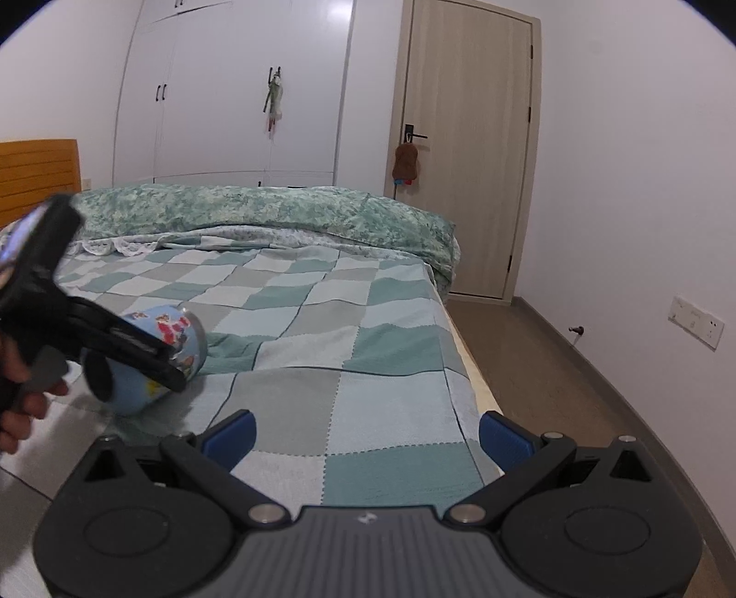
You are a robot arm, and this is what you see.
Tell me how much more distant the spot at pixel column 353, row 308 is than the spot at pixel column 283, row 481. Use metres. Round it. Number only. 0.27
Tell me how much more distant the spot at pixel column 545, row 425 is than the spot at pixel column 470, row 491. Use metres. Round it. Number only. 0.89
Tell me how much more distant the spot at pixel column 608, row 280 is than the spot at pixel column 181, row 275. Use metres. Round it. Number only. 0.59
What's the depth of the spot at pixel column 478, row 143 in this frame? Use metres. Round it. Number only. 1.74
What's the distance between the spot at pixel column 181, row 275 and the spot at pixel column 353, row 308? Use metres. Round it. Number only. 0.38
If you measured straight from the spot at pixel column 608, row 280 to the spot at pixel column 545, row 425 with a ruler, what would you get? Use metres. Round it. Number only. 0.68
